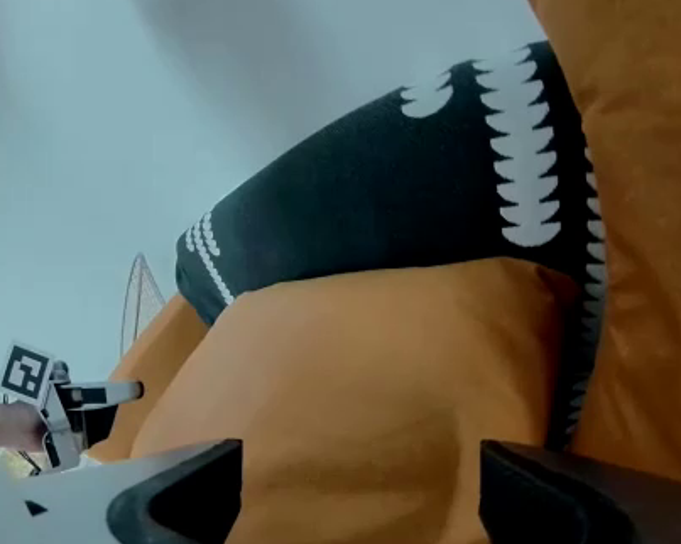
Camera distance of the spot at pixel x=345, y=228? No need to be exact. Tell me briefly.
Looks like 12 inches.
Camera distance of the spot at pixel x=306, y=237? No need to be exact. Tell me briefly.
Looks like 13 inches.
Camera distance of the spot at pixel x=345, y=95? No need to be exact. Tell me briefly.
Looks like 11 inches.
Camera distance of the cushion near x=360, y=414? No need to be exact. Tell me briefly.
Looks like 6 inches.
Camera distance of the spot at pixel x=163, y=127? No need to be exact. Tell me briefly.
Looks like 17 inches.
